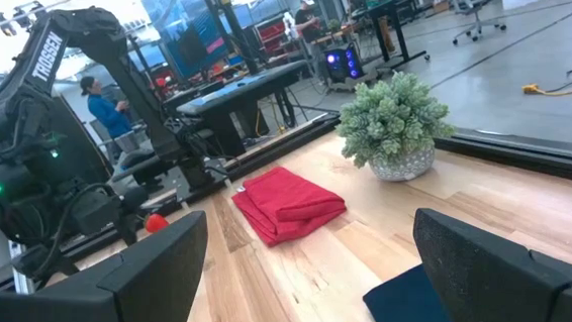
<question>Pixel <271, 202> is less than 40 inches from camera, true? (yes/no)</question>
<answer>Yes.</answer>
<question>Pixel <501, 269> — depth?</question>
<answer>2.8 inches.</answer>
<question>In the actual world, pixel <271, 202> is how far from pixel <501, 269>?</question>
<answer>19.7 inches.</answer>
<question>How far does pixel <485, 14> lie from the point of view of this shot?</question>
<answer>193.0 inches.</answer>
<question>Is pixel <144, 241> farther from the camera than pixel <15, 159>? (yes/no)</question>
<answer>No.</answer>
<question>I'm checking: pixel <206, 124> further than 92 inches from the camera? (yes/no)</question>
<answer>No.</answer>
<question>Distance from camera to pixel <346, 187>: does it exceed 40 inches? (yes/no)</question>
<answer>No.</answer>
